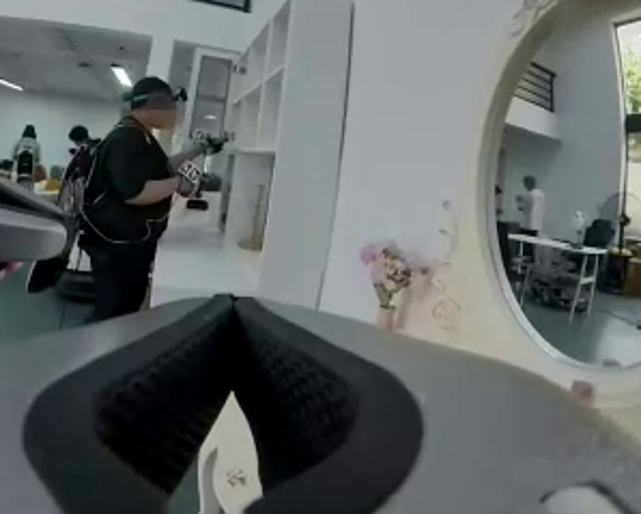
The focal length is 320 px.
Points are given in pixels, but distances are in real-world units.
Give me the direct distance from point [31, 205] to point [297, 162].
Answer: 989 millimetres.
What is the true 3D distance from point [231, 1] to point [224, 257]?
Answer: 2693 millimetres.
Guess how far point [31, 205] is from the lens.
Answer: 156 millimetres.
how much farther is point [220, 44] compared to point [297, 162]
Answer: 1361 millimetres.
